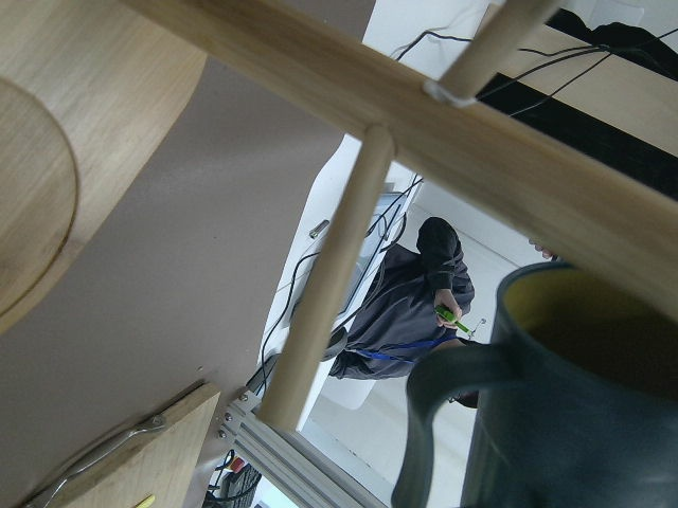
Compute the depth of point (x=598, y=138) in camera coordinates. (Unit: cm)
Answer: approx. 109.6 cm
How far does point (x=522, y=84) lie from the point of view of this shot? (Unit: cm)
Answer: approx. 90.5 cm
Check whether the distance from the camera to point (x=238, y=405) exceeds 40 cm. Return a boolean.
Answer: true
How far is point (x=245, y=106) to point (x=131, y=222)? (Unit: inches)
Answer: approx. 3.6 in
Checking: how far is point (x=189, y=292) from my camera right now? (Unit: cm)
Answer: approx. 34.7 cm
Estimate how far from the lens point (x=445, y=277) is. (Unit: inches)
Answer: approx. 58.9 in
